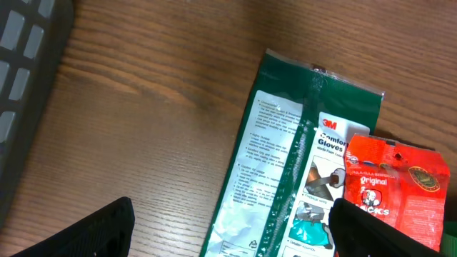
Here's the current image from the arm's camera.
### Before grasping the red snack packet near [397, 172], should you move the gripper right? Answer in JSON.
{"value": true}

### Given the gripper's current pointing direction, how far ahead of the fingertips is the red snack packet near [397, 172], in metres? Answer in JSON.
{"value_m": 0.115}

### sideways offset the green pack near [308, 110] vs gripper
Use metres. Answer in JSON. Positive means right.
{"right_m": 0.085}

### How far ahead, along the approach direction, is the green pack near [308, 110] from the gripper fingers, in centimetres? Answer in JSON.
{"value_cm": 15.7}

